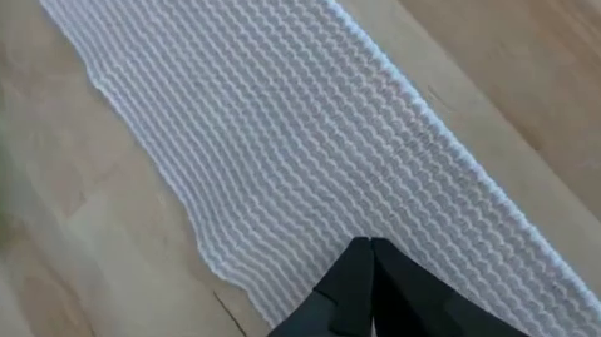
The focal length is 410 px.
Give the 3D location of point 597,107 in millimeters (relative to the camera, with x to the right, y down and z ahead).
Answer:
(67, -14, 87)

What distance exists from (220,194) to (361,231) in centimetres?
4.5

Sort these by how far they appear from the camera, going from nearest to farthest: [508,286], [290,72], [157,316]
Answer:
[508,286] < [290,72] < [157,316]

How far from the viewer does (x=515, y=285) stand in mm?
92

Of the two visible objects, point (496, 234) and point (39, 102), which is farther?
point (39, 102)

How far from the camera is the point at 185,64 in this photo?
12.9cm

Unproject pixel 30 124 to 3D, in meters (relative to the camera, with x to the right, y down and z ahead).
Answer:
(-0.097, -0.016, 0.156)

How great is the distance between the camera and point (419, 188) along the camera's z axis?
0.330 ft

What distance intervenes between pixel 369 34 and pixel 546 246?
6.8 centimetres

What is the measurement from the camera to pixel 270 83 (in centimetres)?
11.8

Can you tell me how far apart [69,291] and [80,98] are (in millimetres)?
69

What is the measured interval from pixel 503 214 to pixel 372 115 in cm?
4.1

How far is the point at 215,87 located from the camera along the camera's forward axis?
0.125 m

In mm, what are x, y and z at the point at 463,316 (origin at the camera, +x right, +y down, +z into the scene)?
(26, 24, 63)

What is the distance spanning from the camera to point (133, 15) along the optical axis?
0.448 ft

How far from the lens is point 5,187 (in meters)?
0.162

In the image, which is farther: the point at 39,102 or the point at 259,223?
the point at 39,102

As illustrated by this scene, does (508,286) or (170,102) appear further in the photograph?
(170,102)

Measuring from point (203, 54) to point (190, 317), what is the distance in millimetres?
82

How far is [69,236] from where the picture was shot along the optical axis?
150mm

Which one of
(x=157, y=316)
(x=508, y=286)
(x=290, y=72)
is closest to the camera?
(x=508, y=286)

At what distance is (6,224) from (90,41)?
0.078m

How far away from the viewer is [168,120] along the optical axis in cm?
13.2
